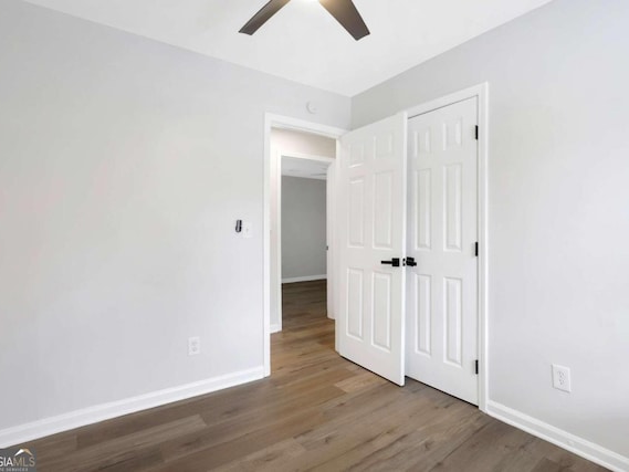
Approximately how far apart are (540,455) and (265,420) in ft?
5.19

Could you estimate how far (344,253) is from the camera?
3042 millimetres

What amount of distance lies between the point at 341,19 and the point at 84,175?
1816 millimetres

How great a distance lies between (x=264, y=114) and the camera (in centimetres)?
268

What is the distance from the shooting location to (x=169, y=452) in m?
1.75

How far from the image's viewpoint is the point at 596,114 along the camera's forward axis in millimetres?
1638

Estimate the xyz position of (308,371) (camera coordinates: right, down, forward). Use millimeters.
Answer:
(-47, 1195, 2745)

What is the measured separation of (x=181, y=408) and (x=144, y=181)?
5.27 feet

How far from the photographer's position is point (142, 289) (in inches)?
86.7

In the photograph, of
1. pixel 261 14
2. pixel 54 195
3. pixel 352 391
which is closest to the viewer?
pixel 261 14

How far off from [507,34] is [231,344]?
2945 mm

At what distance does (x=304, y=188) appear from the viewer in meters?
7.92

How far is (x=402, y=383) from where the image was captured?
2.46m

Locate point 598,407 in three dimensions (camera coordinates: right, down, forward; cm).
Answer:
(150, 91, 163)

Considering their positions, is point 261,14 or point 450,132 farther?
point 450,132

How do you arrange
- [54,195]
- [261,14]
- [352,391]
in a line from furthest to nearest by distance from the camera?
[352,391], [54,195], [261,14]

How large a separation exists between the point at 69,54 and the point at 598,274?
11.0 feet

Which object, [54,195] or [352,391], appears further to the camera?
[352,391]

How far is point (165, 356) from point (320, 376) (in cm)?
123

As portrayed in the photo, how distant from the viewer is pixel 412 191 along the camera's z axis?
8.31 ft

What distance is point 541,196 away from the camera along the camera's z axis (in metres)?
1.84

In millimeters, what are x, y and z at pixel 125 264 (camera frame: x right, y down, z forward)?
(-1287, 197, 2152)
